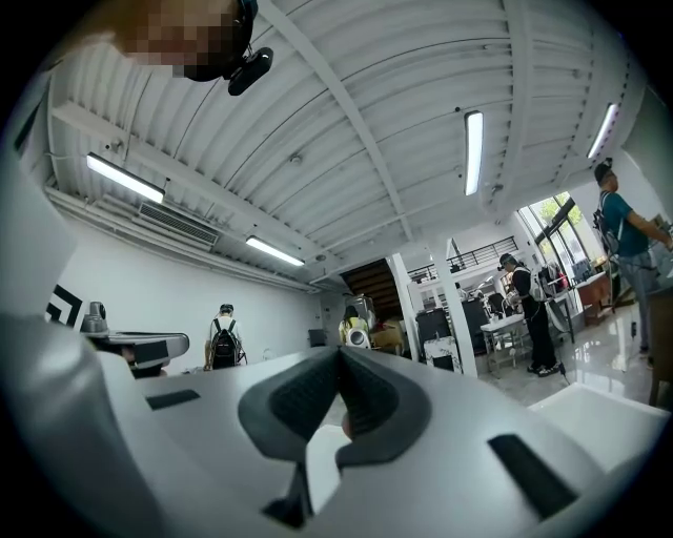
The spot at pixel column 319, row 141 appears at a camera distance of 1.36 metres.
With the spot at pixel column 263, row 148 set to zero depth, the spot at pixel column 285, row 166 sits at 0.25 metres.
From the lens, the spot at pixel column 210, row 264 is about 2.50 metres away.
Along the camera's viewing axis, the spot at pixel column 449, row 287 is 2.49 metres out.
